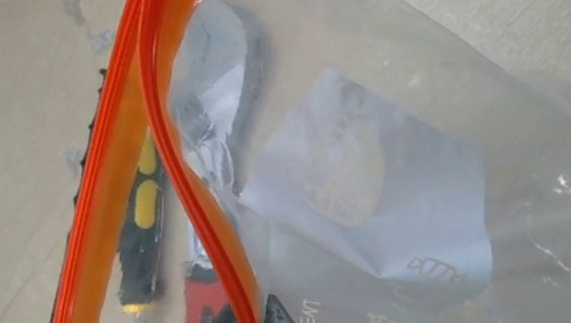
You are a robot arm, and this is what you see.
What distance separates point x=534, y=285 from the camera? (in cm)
19.9

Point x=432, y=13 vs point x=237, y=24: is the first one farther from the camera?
No.

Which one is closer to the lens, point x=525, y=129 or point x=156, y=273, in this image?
point x=525, y=129

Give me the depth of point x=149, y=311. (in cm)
28.7

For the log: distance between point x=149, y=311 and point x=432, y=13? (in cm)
19.2

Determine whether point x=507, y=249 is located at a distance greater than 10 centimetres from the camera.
Yes.

